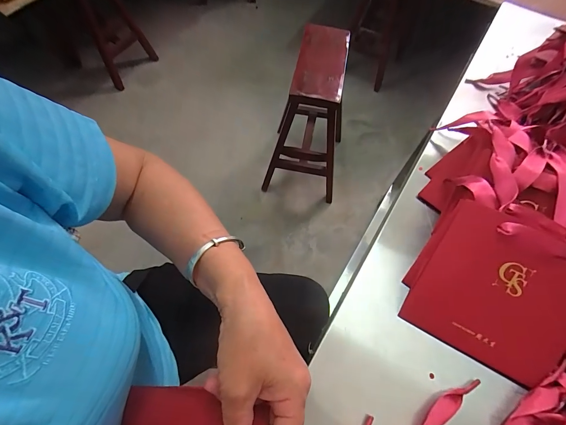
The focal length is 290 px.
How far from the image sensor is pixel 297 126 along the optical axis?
1490mm

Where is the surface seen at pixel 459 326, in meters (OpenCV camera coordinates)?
(0.179, 0.115, 0.295)

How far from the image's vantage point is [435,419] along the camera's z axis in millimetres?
269

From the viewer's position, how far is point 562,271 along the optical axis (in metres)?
0.27

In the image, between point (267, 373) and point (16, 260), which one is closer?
point (16, 260)

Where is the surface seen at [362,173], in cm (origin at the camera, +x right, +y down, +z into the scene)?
(36.7, -18.2, 134.9)

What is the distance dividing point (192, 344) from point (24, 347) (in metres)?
0.33

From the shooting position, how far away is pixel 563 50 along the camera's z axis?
1.315ft

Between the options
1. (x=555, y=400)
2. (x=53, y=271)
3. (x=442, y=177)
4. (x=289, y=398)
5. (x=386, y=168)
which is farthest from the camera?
(x=386, y=168)

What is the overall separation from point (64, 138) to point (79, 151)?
1.3 cm

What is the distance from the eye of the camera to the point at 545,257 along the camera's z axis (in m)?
0.27

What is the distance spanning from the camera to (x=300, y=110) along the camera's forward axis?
4.554ft

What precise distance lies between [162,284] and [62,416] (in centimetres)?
32.6

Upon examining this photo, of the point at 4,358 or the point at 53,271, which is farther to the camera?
the point at 53,271

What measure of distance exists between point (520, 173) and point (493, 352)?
7.52 inches

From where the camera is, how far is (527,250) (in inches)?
10.69

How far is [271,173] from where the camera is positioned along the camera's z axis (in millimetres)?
1297

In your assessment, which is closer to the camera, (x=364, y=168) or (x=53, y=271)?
(x=53, y=271)

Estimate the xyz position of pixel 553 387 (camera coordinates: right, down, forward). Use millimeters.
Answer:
(252, 163, 272)

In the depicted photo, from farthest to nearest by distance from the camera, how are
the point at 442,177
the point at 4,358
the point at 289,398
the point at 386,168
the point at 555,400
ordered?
the point at 386,168 > the point at 442,177 > the point at 555,400 > the point at 289,398 > the point at 4,358

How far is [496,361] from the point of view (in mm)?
288

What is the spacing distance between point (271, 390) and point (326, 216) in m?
1.14

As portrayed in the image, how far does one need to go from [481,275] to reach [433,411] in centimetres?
13.6
